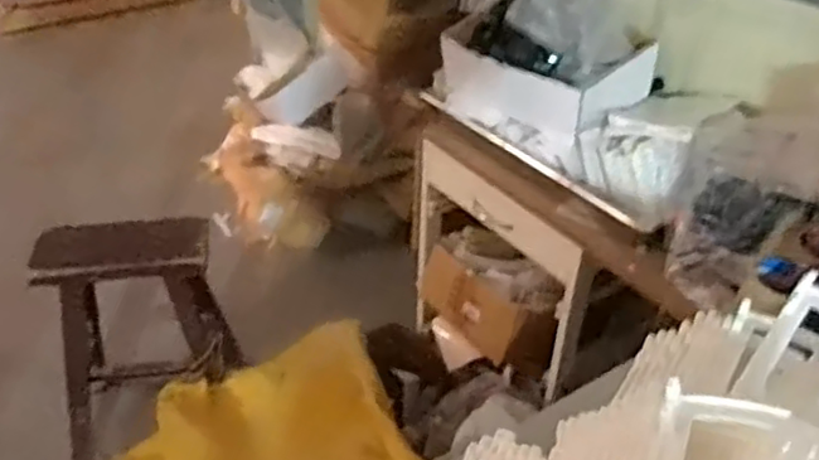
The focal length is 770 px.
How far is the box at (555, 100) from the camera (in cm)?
128.0
